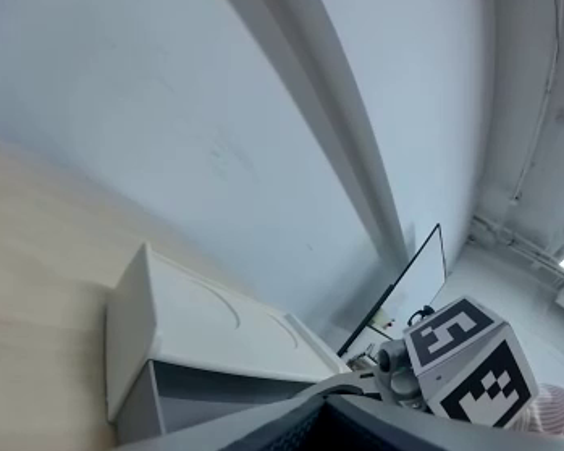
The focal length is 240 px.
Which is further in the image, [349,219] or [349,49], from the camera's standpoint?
[349,219]

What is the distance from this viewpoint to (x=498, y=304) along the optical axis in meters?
2.764

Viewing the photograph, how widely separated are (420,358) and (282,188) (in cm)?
90.2

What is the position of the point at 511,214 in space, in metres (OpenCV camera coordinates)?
(3.099, -0.304, 2.495)

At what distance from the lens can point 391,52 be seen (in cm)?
79.5

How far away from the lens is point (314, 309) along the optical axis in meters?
1.547

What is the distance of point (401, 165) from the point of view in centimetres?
115.3

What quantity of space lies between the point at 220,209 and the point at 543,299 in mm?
4693

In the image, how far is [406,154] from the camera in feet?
3.727

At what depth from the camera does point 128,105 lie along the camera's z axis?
0.580 meters

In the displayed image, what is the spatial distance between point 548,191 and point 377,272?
2349 mm

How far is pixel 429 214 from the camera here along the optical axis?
1.699 m

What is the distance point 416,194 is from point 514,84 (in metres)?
1.493

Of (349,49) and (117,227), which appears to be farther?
(349,49)

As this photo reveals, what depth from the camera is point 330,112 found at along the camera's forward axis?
0.960m

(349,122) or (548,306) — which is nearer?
(349,122)

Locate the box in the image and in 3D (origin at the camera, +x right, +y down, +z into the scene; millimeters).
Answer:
[188, 333], at (-73, 79, 171)

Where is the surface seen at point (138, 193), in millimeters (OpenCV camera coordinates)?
(-410, -101, 681)
